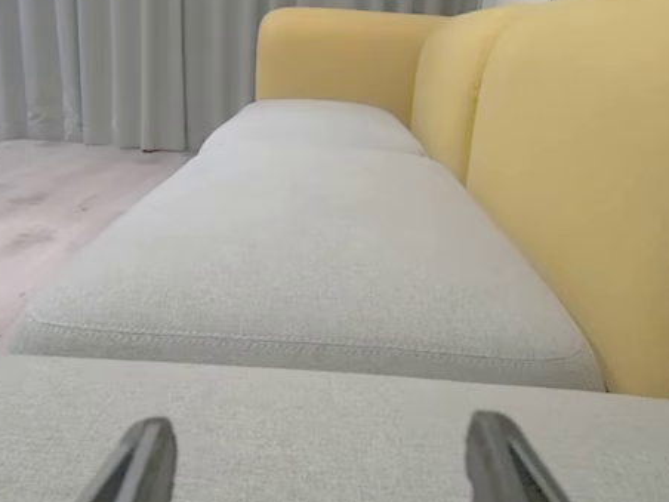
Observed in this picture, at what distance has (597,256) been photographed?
0.794 meters

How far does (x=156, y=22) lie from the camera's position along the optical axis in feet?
12.112

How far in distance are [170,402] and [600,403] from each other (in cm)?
27.9

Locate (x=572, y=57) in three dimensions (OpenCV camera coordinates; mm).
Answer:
(315, -253, 1038)

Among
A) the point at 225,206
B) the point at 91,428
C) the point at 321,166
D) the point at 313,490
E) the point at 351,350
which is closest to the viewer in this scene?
the point at 313,490

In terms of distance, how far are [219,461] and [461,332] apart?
363 millimetres

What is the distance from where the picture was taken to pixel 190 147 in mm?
3837

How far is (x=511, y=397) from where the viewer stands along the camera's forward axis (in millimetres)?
468

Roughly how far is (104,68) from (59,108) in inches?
12.27

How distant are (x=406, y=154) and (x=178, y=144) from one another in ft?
7.958

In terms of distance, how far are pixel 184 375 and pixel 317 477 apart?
0.150 m

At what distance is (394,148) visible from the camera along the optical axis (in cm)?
177.6

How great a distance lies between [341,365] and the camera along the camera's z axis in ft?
2.092

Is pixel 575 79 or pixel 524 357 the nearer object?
pixel 524 357

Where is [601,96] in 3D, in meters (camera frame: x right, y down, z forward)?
(0.303, -0.171, 0.879)

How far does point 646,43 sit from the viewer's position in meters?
0.801

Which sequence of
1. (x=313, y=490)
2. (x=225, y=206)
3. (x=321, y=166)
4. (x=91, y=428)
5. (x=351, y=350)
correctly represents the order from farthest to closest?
(x=321, y=166), (x=225, y=206), (x=351, y=350), (x=91, y=428), (x=313, y=490)

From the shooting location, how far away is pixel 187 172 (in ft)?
4.161

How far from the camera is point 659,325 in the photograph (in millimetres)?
647

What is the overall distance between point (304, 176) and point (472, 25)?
3.167 feet

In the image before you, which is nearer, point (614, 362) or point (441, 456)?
point (441, 456)

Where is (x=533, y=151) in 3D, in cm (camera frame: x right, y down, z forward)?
(29.6, -14.4, 114.1)

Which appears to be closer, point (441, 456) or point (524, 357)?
point (441, 456)
